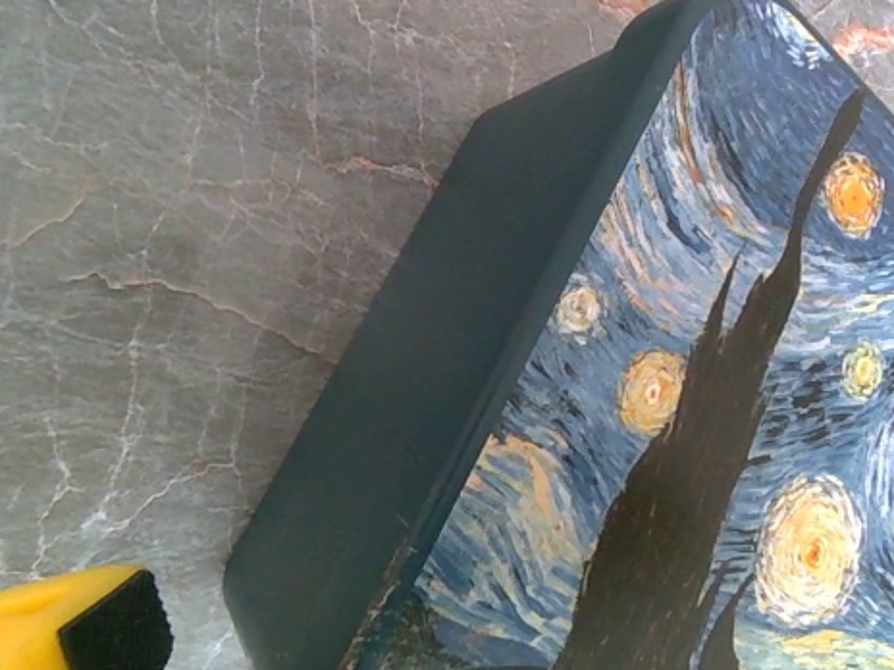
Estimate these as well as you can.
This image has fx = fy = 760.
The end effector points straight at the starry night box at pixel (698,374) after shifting 2.2 cm to the right and 2.1 cm up.
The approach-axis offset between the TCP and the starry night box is 2.1 cm.
